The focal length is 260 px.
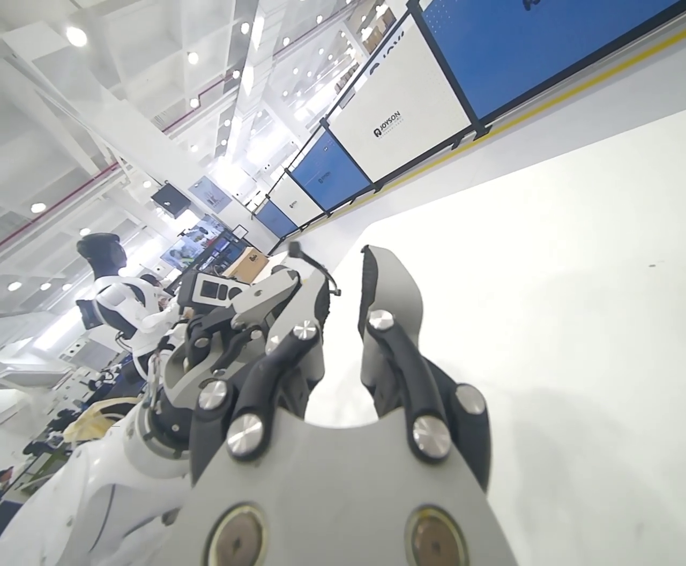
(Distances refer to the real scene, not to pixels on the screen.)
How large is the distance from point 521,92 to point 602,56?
422mm

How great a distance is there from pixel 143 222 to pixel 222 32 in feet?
11.567

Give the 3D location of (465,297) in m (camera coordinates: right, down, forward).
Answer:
(0.148, 0.034, 0.304)

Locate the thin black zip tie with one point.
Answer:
[316, 266]

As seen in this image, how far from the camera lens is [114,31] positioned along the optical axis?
316.0cm

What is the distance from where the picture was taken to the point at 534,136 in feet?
5.224

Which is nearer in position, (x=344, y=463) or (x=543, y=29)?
(x=344, y=463)

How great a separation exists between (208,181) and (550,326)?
16.735 ft

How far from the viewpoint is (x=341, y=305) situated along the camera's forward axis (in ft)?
1.690

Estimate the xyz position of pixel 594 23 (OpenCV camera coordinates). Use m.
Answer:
(1.449, -1.455, 1.416)

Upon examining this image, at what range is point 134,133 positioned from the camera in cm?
363.5

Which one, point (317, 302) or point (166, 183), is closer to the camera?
point (317, 302)

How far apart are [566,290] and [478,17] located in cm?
228.5

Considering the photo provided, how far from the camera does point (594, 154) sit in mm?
310

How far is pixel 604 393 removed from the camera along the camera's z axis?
16.6 cm

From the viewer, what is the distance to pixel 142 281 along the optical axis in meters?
1.412

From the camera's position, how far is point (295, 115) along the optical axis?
16.796ft

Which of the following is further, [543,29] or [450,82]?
[450,82]
